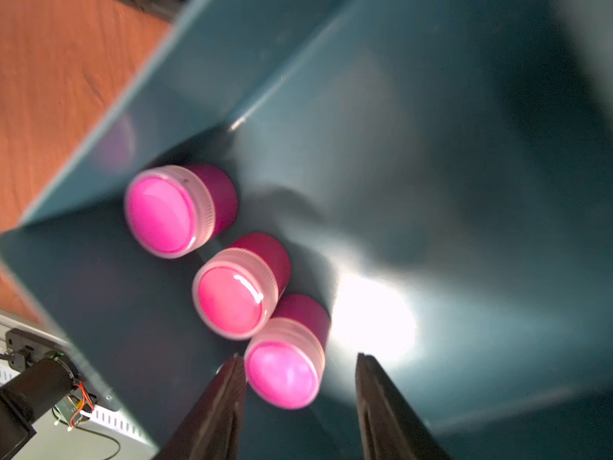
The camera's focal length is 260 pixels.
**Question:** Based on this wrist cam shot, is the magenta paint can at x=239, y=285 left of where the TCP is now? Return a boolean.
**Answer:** true

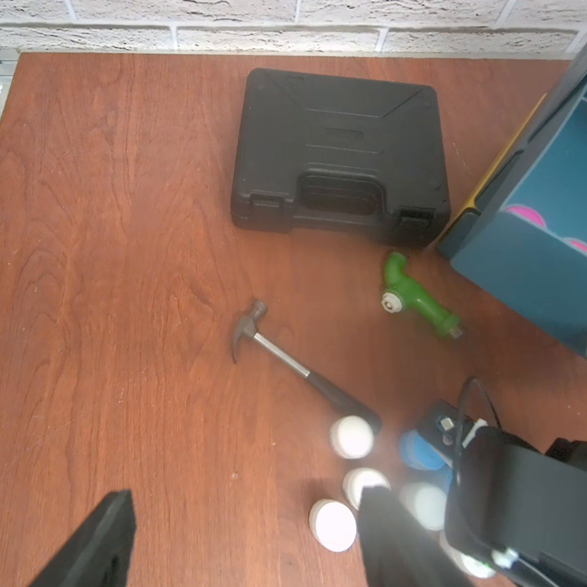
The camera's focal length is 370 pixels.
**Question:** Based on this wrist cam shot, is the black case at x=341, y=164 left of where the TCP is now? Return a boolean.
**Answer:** false

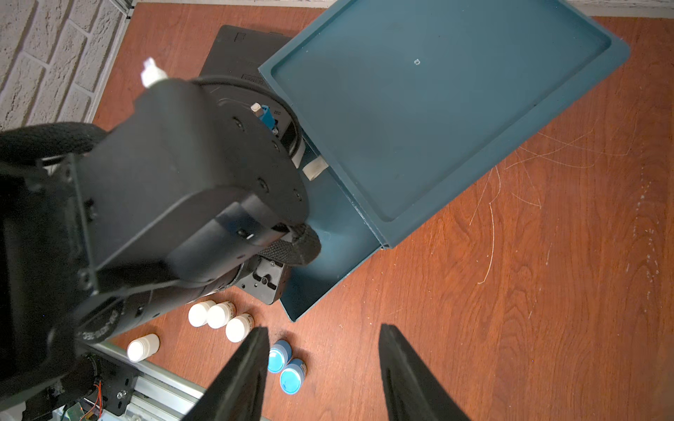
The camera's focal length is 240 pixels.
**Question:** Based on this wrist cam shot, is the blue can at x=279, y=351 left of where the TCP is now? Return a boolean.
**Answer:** true

